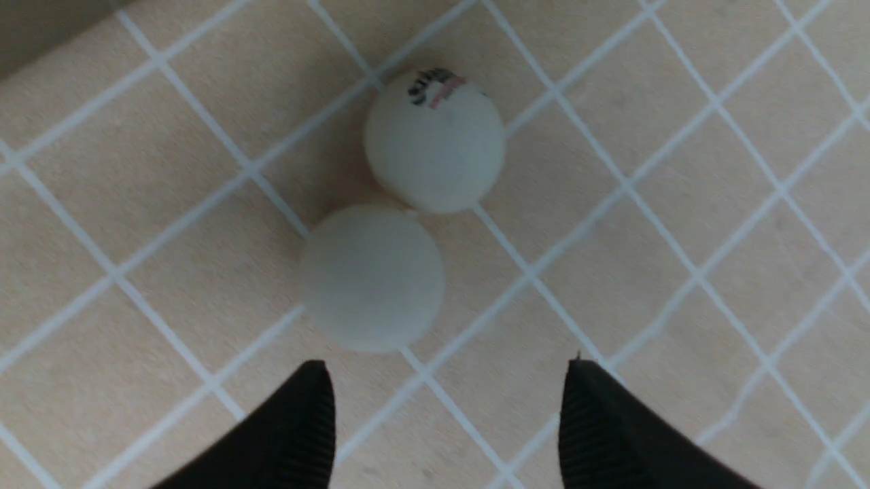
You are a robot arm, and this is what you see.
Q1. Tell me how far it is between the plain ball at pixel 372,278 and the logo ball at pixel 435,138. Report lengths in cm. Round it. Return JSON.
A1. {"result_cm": 4}

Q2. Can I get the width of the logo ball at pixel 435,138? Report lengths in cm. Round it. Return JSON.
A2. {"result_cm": 4}

